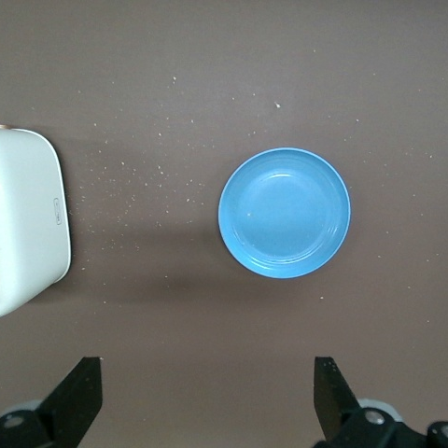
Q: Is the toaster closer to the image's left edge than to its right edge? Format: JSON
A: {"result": "yes"}
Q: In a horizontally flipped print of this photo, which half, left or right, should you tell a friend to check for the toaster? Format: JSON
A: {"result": "right"}
